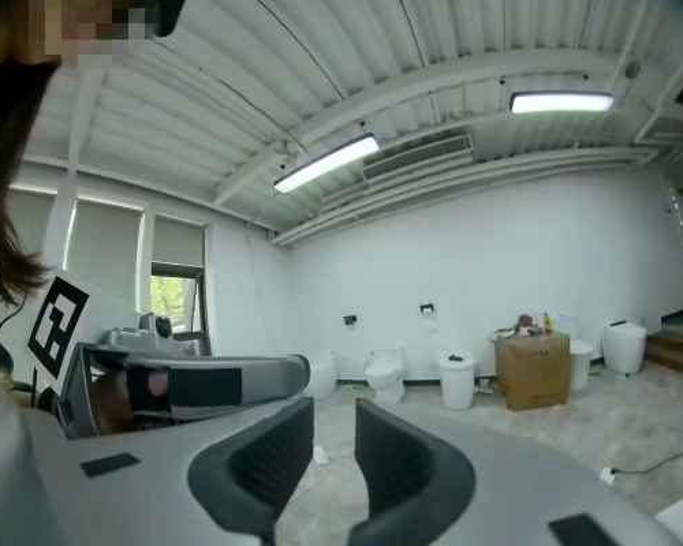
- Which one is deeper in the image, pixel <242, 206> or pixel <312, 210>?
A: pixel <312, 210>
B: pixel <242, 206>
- A
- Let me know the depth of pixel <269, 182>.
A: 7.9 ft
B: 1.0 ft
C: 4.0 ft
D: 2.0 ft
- A
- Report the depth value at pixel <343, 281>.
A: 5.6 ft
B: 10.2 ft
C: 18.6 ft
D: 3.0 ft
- B
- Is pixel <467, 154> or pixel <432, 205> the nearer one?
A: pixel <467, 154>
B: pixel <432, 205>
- A
